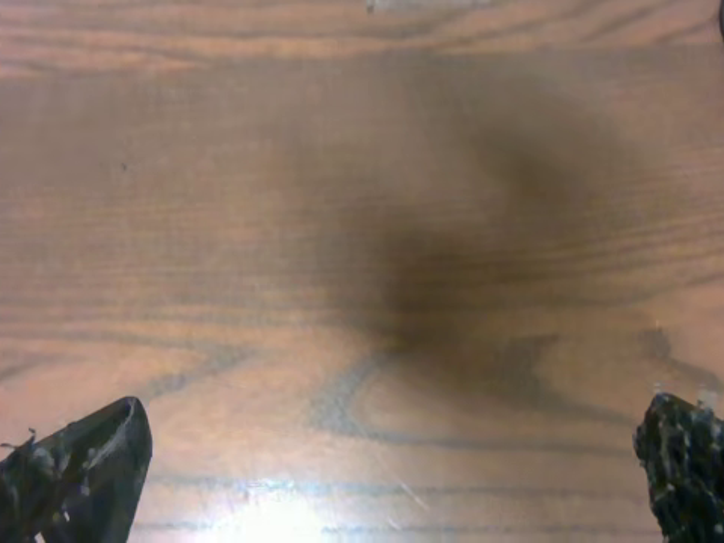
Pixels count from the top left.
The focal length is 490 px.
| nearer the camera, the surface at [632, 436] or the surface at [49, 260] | surface at [632, 436] |
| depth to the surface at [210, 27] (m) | 0.32 |
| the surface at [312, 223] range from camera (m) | 0.28 |
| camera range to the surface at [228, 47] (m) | 0.31 |
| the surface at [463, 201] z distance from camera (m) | 0.28 |
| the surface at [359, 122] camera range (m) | 0.29 |
